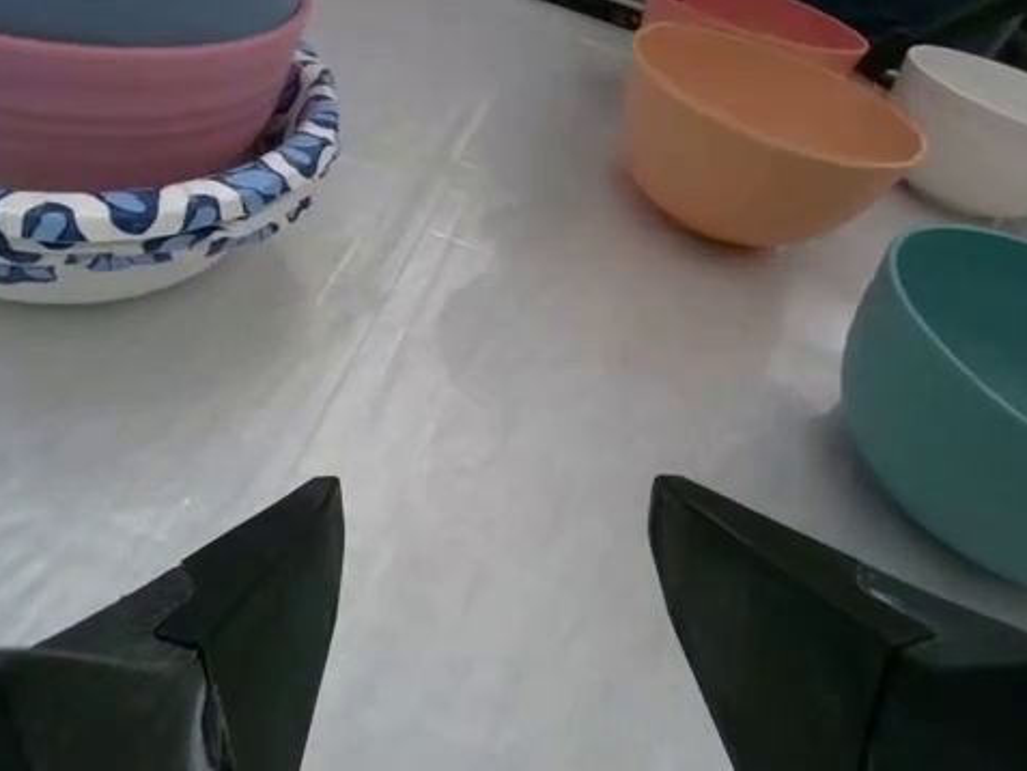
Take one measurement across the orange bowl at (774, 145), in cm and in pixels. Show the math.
Real size ~ 13.6 cm
Edge pixels: (627, 104), (886, 190)
Apparent size = sqrt((886 - 627)**2 + (190 - 104)**2) = 273 px
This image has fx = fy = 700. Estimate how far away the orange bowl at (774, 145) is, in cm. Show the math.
Distance = focal length * real size / apparent size = 700 * 13.6 / 273 = 34.9 cm
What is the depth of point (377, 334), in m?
0.268
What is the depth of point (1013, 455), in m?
0.199
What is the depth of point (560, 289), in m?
0.316
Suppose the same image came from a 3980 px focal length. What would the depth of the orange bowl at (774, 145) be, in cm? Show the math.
Distance = focal length * real size / apparent size = 3980 * 13.6 / 273 = 198.3 cm
